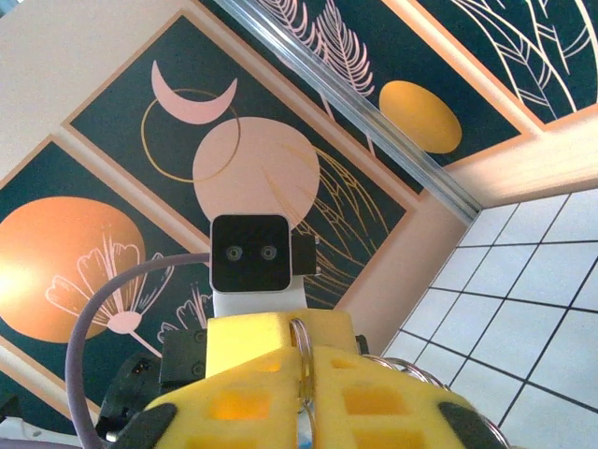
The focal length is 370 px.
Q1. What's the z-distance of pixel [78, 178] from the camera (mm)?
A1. 670 millimeters

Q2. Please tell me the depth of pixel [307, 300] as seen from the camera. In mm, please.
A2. 735 millimeters

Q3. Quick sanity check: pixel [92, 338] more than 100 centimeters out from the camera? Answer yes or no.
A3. no

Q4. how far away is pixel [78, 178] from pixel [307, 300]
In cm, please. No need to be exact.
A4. 49 centimeters

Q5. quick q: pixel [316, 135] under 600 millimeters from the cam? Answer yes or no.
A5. no

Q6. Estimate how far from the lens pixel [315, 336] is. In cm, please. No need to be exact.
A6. 10 centimeters

